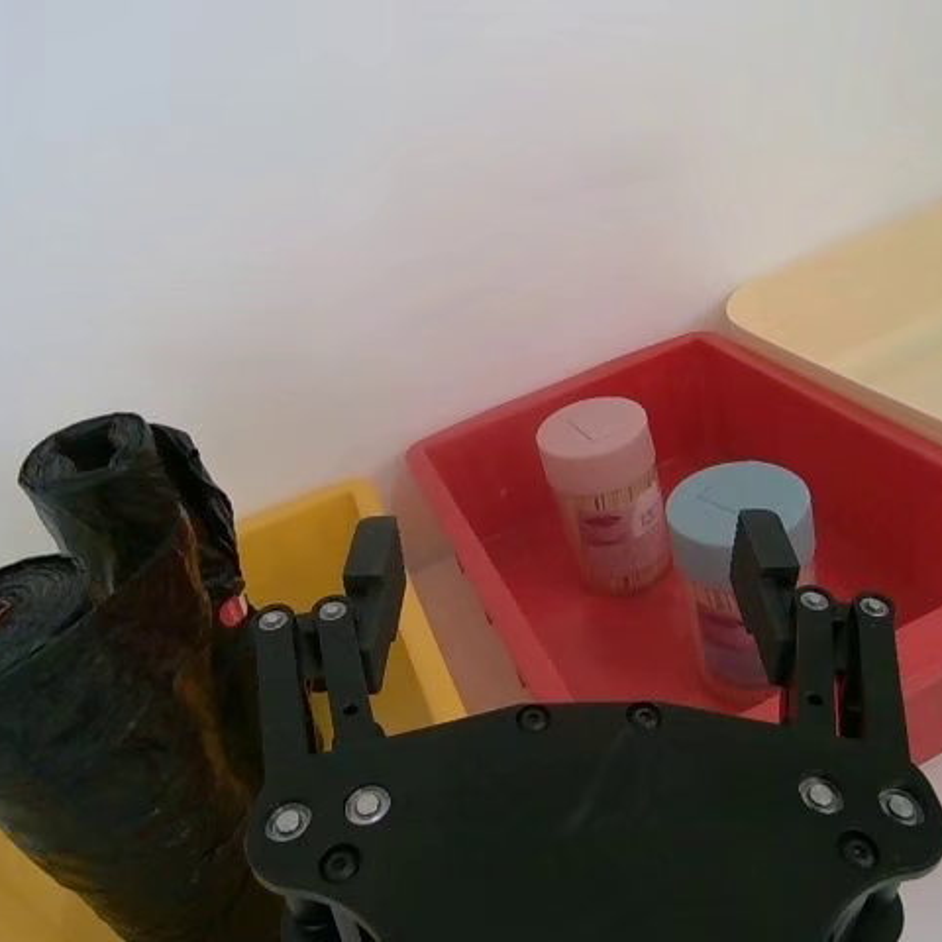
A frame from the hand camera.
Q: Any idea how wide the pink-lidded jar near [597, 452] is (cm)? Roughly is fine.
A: 5 cm.
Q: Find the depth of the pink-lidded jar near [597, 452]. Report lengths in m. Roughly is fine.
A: 0.33 m.
